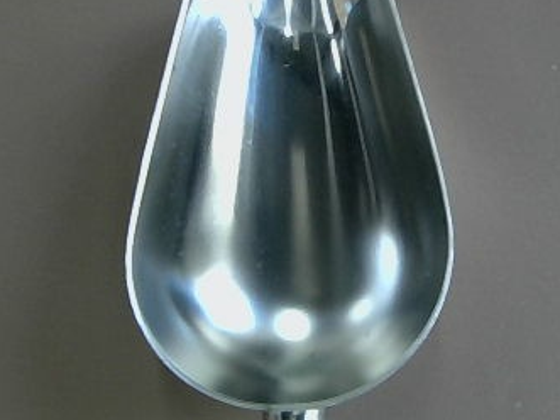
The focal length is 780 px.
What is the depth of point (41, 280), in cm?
27.7
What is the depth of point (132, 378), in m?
0.271
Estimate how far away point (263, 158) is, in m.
0.259
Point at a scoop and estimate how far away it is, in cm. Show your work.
Location: (290, 239)
Opposite edges: (127, 282), (447, 282)
Size in pixels = 447 - 127 = 320 px
Physical size ≈ 9.4 cm
Depth = focal length * physical size / size in pixels = 780 * 9.4 / 320 = 22.9 cm
